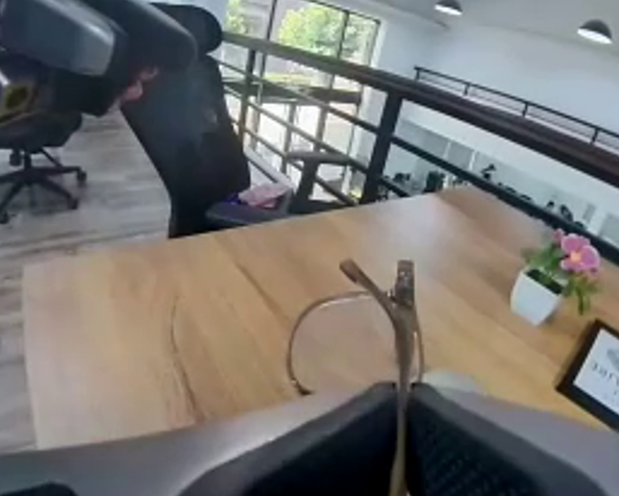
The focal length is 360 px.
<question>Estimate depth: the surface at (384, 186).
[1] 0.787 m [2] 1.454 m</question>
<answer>2</answer>
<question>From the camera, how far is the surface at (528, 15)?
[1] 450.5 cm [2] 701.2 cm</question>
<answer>1</answer>
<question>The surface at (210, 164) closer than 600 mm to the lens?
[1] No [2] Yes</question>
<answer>1</answer>
